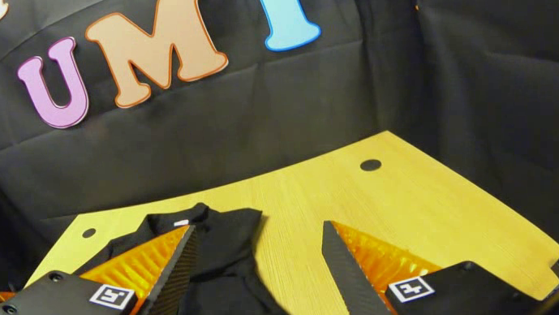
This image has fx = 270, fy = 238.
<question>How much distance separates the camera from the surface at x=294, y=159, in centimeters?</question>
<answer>around 79.8 centimetres</answer>
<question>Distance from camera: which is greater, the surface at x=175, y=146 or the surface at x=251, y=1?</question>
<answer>the surface at x=175, y=146</answer>
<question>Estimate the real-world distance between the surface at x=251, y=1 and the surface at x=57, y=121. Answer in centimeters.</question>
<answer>around 72.7 centimetres</answer>
